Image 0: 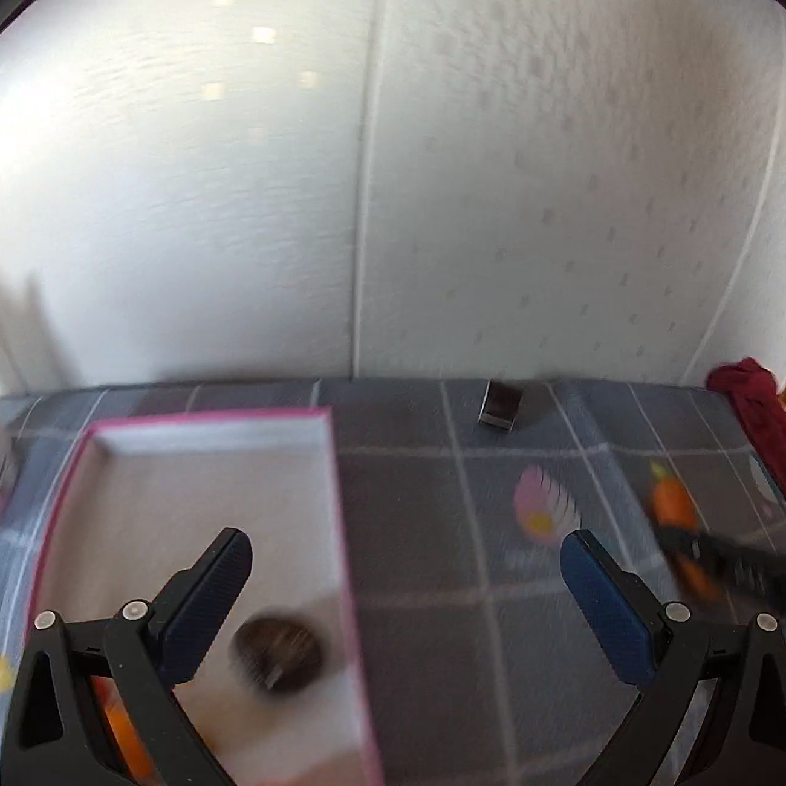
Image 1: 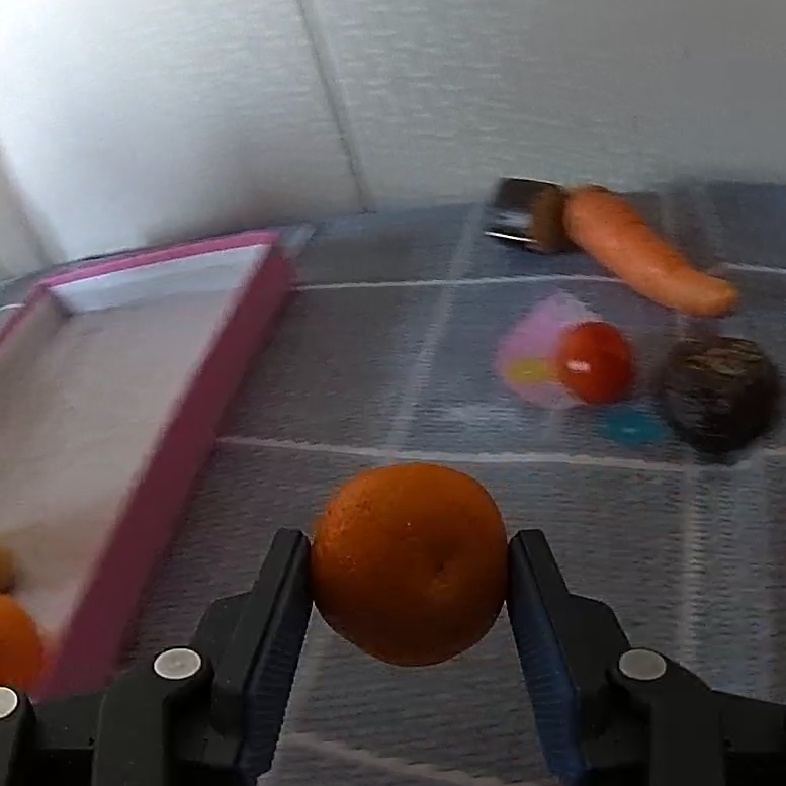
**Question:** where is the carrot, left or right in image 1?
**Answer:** Right

